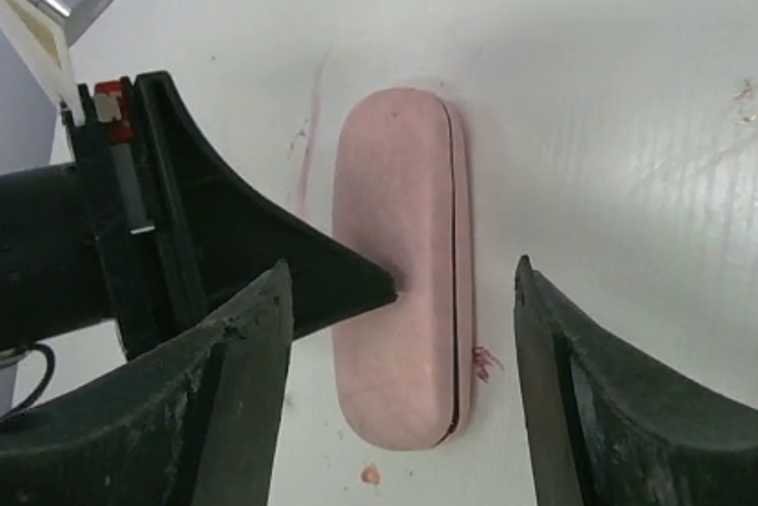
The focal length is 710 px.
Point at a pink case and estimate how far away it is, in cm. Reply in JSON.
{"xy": [399, 180], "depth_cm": 30.8}
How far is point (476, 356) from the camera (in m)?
0.313
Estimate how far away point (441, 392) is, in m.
0.292
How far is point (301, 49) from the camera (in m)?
0.420
